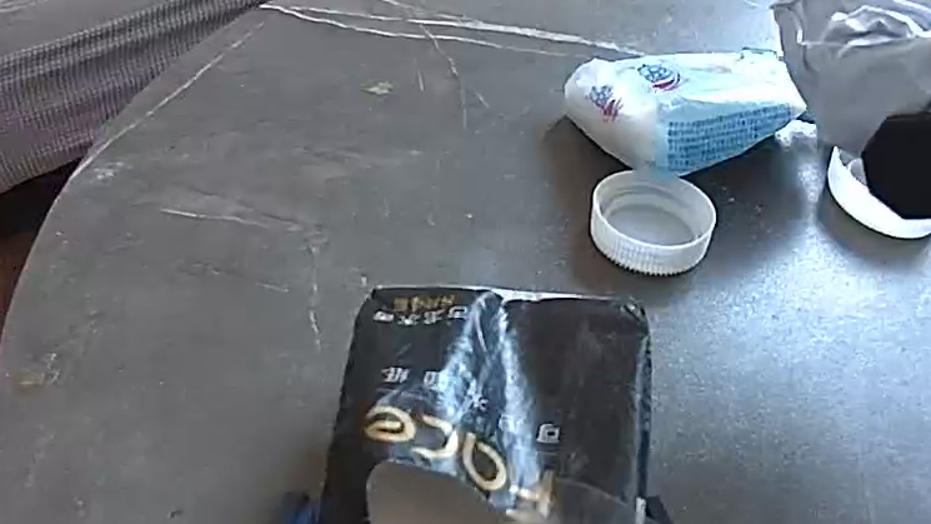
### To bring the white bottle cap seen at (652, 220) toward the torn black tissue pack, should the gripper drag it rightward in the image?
No

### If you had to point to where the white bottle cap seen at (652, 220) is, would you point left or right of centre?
Right

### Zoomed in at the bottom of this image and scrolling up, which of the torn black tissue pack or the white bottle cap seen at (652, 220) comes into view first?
The torn black tissue pack

